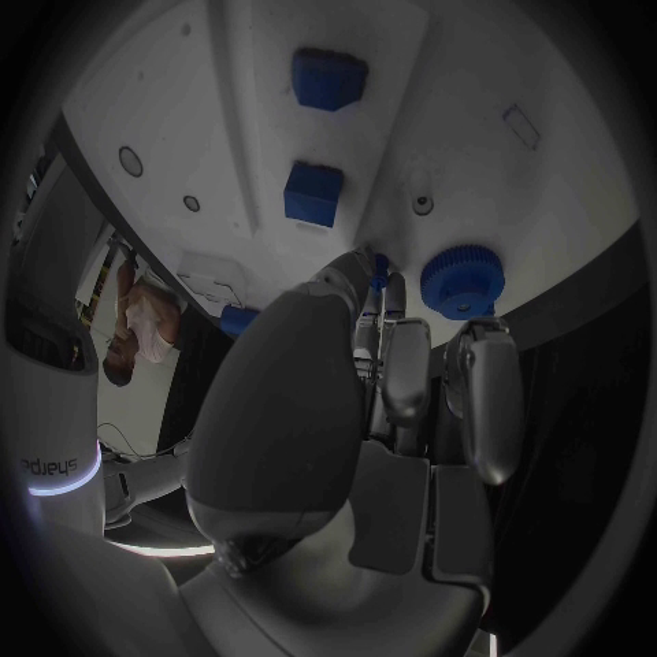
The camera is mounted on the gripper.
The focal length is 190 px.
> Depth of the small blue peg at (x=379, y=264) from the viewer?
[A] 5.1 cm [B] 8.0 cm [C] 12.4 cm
C
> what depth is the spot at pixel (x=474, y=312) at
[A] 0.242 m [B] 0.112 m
B
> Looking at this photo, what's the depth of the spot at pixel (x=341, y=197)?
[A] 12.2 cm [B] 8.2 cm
B
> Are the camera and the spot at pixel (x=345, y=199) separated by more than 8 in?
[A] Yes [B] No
B
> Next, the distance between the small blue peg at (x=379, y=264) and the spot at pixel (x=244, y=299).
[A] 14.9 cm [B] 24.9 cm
A
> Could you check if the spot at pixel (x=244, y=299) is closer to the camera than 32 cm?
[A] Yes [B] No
A
